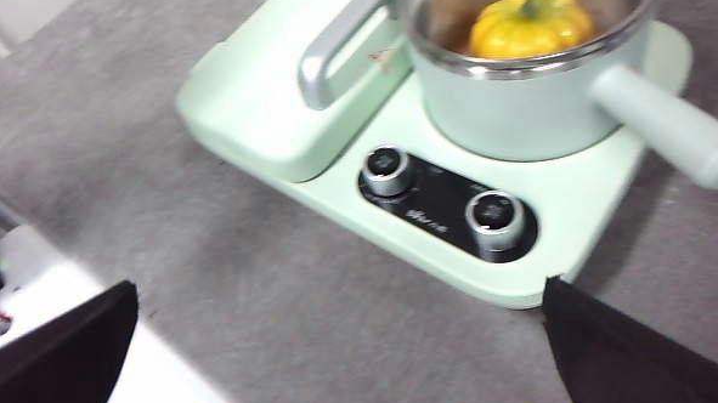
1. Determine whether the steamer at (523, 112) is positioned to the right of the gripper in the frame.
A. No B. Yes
B. Yes
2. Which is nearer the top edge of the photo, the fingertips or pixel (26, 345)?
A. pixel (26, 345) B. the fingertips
B. the fingertips
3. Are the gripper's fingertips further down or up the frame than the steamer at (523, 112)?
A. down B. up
A. down
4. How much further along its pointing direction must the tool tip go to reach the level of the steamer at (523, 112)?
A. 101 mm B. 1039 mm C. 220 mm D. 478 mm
C. 220 mm
